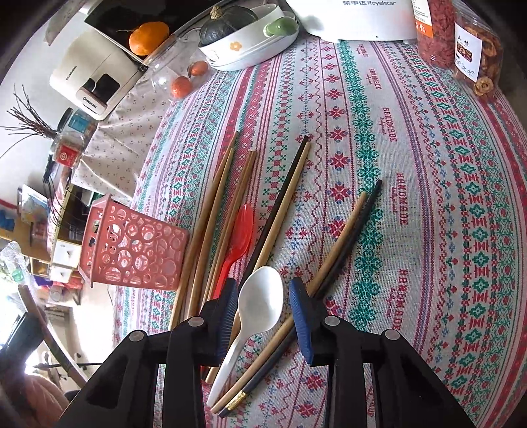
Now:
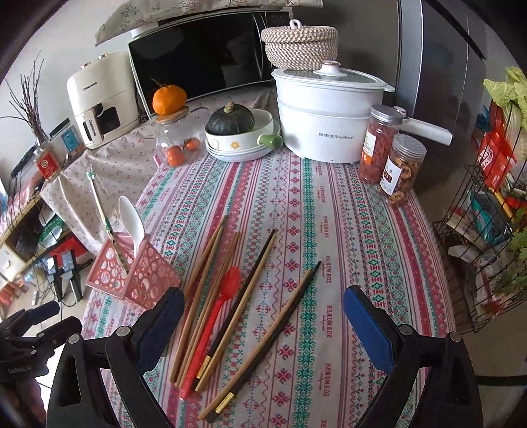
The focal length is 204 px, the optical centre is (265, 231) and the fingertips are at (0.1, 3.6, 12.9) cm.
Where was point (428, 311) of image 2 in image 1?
out of view
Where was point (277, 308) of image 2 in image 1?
[314, 271]
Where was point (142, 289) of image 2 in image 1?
[121, 265]
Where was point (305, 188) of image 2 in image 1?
[348, 73]
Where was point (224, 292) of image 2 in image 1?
[236, 246]
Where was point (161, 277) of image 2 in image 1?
[150, 239]
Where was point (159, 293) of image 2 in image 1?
[151, 261]
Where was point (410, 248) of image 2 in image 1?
[517, 170]
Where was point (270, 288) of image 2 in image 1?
[303, 236]
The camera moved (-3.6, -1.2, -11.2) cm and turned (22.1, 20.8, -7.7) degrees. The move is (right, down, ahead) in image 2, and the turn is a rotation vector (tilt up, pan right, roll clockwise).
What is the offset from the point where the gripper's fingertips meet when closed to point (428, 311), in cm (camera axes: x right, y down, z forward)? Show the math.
In image 1: out of view, so can't triangulate
Estimated depth ≈ 18.7 cm
Right of the camera ≈ 21.6 cm
Down from the camera ≈ 10.6 cm
From the fingertips = (right, down, depth) - fingertips = (21.6, 10.6, 18.7) - (0.1, 3.6, 12.9) = (21.5, 7.0, 5.8) cm
Would the fingertips close on that exact spot? no
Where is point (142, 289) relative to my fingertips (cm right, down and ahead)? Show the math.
In image 1: (121, 265)
Lens distortion: too large to triangulate
Estimated depth ≈ 18.1 cm
Right of the camera ≈ -12.9 cm
Down from the camera ≈ 6.1 cm
From the fingertips = (right, down, depth) - fingertips = (-12.9, 6.1, 18.1) - (0.1, 3.6, 12.9) = (-13.0, 2.5, 5.2) cm
Would the fingertips close on that exact spot? no
